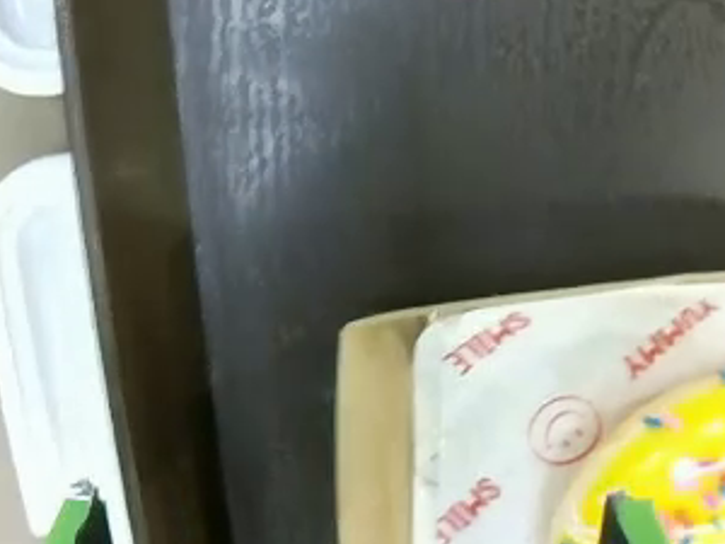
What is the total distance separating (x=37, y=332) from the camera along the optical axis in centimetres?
38.5

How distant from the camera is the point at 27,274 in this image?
0.377 m

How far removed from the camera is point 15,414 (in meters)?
0.381

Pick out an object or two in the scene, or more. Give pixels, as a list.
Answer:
- shallow brown cardboard box (380, 518)

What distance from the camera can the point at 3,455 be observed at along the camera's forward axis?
0.414m

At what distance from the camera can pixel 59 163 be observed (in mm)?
358

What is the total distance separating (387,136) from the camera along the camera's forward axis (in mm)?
193

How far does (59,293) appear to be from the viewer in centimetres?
38.7
